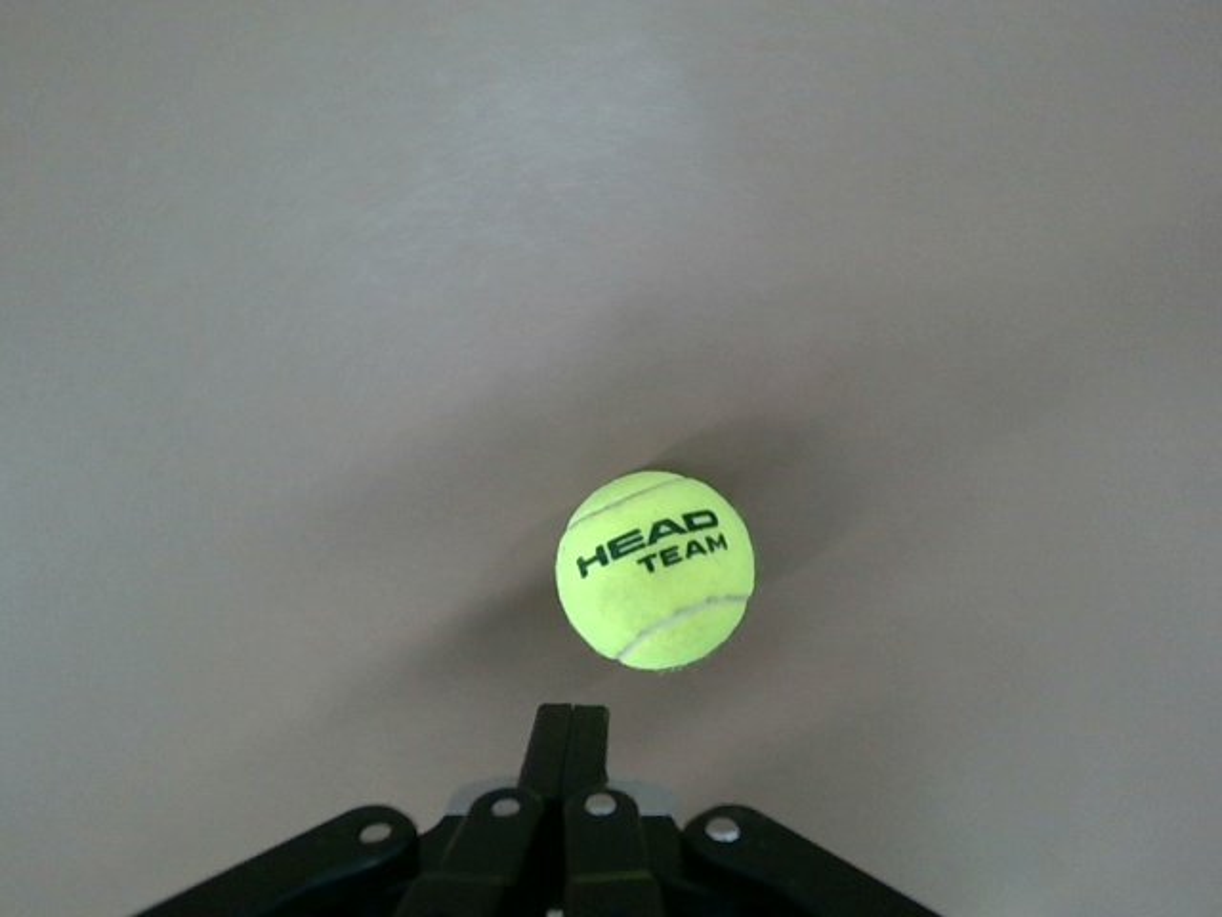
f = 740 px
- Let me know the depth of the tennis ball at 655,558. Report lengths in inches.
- Approx. 8.8 inches
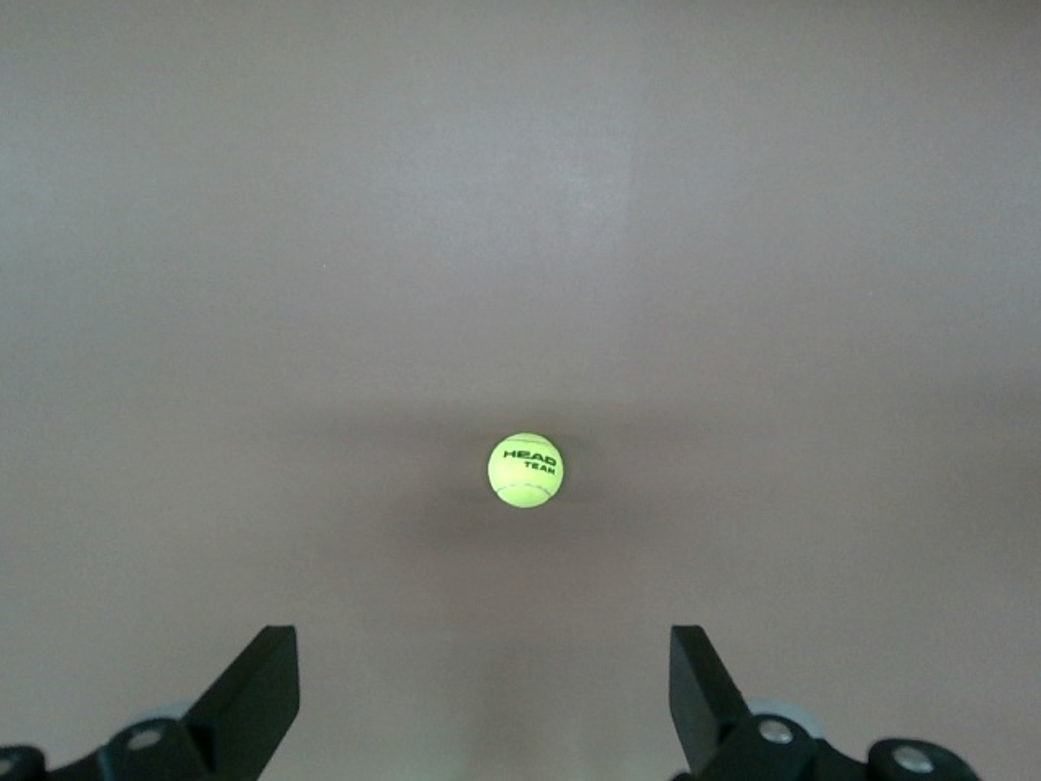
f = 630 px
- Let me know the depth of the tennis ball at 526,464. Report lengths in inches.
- Approx. 21.2 inches
